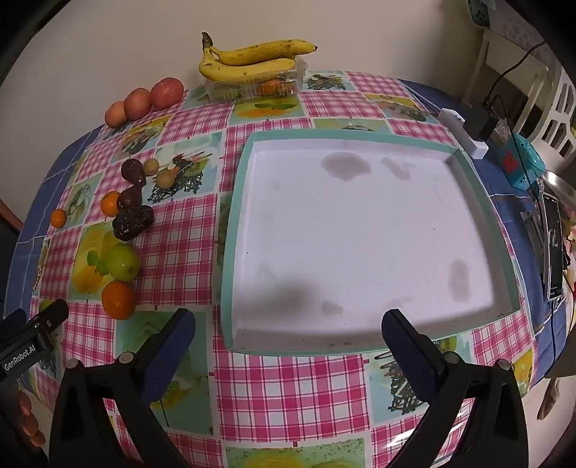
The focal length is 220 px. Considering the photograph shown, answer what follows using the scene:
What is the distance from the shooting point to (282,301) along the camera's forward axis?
180mm

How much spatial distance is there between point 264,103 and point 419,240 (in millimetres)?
316

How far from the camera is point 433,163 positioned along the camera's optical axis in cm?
24.5

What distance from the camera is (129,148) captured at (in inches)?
11.84

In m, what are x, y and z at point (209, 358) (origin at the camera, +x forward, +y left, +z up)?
(0.162, 0.065, -0.094)

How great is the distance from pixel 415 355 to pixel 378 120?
333 millimetres

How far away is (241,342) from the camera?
16.6 centimetres

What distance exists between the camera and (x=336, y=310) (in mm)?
174

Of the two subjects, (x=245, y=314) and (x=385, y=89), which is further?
(x=385, y=89)

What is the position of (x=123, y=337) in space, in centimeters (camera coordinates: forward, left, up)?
(16.8, 16.9, -9.3)

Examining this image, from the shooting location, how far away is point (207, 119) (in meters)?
0.303

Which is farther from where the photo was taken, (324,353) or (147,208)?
(147,208)

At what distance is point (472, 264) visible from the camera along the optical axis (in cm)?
18.0

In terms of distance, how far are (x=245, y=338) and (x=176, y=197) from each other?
185 mm

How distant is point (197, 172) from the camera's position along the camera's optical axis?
0.258 meters

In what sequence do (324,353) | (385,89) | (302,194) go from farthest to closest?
(385,89) → (302,194) → (324,353)

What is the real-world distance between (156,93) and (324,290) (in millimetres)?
500
